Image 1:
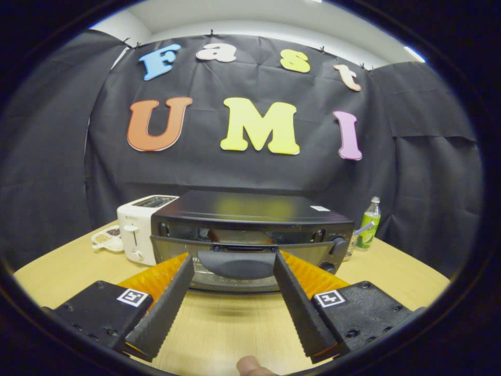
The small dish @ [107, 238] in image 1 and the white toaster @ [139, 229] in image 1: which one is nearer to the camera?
the white toaster
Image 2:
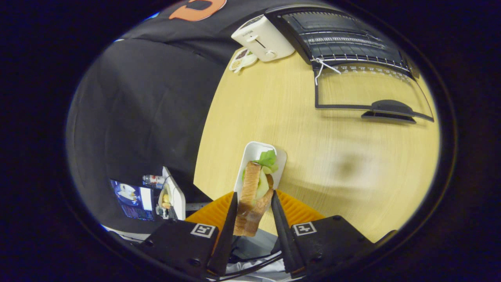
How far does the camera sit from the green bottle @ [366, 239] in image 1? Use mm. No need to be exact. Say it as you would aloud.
four hundred thirty-six millimetres
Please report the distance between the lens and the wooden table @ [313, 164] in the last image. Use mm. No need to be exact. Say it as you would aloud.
two hundred ten millimetres
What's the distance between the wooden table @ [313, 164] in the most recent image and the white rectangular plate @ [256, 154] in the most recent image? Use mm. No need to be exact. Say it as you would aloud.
one hundred nineteen millimetres
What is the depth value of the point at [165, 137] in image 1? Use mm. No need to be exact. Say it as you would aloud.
six hundred fifty-five millimetres
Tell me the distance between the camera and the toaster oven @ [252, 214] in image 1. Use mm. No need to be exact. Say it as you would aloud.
two hundred fifty-one millimetres
